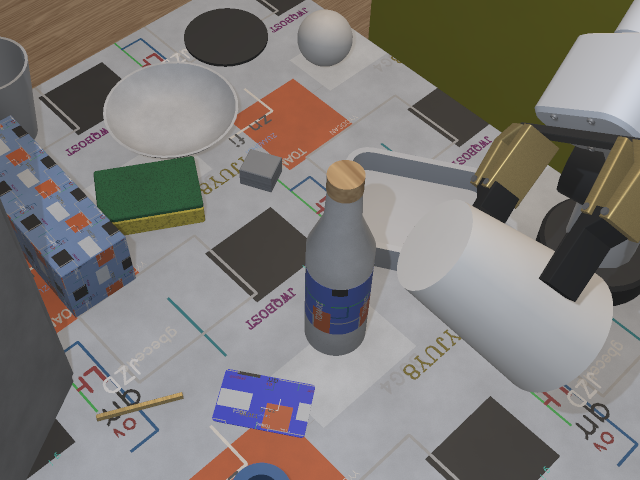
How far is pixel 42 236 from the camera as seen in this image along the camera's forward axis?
84.4 centimetres

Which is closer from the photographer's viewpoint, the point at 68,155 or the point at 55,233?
the point at 55,233

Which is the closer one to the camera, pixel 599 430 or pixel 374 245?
pixel 374 245

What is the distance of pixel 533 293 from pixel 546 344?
3.3 centimetres

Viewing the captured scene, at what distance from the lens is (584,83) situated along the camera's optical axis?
1.729ft

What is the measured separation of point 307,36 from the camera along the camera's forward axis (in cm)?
104.9

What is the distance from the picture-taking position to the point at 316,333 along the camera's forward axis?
2.742ft

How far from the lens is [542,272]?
0.489 m

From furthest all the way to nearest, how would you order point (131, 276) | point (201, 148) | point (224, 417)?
point (201, 148) → point (131, 276) → point (224, 417)

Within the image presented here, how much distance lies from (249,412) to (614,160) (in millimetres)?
449

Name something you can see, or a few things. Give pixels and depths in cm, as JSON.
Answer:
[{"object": "block", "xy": [260, 170], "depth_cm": 96.1}, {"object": "ball", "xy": [324, 38], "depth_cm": 104.2}]

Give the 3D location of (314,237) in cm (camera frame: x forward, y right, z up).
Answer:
(74.5, -0.5, 0.2)

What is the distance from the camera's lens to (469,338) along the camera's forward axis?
1.706ft

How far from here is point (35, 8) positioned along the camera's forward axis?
2350 mm

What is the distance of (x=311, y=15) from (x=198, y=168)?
232 millimetres

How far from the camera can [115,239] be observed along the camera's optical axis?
84.4 centimetres

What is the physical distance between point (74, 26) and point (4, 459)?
1.786 m

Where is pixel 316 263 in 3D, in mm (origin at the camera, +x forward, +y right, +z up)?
(749, -3, -20)
